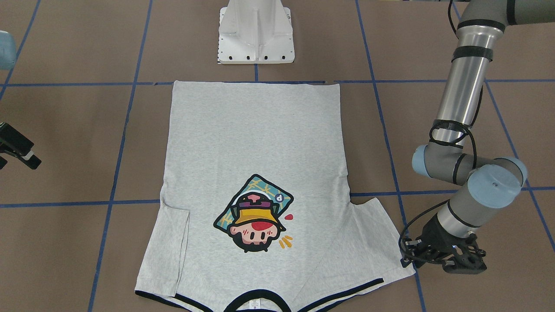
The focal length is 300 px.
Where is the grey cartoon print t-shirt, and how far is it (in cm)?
(256, 211), 81.3 cm
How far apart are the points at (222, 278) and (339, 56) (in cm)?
81.9
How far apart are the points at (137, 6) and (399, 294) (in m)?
1.29
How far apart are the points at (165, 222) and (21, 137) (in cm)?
35.8
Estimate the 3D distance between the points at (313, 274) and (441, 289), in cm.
32.3
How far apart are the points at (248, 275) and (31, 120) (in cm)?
80.1
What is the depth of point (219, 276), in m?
0.75
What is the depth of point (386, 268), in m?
0.76
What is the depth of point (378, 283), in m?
0.75
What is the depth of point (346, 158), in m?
0.89
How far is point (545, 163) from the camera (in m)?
0.92
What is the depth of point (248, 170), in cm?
86.2
